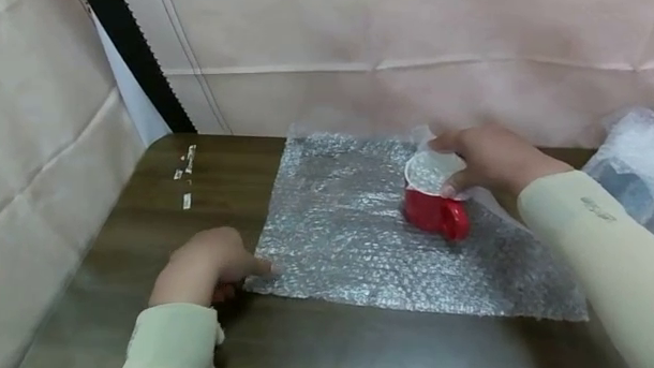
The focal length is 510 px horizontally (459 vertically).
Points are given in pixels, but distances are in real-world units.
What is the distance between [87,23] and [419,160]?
50.1 cm

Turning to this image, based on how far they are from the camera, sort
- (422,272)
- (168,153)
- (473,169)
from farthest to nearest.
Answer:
(168,153), (422,272), (473,169)

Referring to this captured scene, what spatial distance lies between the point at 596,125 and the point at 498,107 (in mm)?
144

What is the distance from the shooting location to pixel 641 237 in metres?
0.39

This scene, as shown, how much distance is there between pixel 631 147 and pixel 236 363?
54.8 centimetres

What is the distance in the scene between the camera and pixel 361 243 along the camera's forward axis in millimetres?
687

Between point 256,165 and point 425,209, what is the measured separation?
280 mm

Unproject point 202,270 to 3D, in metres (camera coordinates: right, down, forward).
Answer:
(-0.122, 0.092, 0.517)

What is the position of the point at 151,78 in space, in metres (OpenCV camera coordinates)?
(-0.261, -0.173, 0.743)

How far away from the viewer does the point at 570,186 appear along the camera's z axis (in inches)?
17.78

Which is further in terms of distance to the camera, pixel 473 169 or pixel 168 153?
pixel 168 153

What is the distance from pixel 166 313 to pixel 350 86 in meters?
0.41

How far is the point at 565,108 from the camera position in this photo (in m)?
0.73

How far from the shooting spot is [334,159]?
0.79 meters

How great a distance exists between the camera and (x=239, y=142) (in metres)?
0.84

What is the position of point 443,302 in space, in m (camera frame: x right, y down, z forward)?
(0.136, 0.152, 0.619)

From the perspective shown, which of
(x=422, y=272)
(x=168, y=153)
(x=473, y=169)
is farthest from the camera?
(x=168, y=153)

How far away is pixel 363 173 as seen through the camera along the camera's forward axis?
770 mm

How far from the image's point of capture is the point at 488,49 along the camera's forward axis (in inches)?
26.29

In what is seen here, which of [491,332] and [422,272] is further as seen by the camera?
[422,272]

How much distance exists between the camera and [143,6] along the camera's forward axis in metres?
0.63

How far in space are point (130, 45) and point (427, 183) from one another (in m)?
0.45
